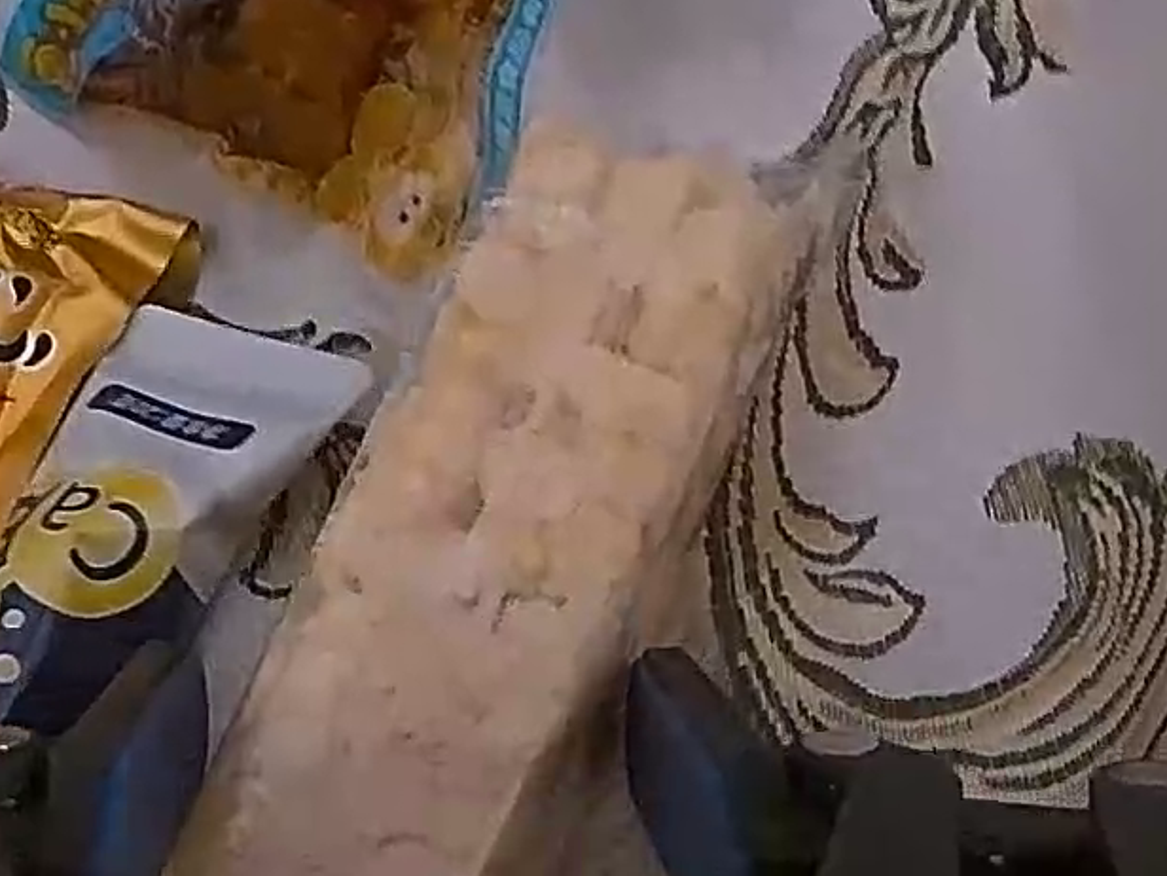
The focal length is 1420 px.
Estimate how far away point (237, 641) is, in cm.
17.7
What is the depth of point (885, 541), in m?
0.16
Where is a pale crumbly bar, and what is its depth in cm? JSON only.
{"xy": [362, 867], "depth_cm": 12.3}
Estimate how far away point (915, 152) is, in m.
0.19
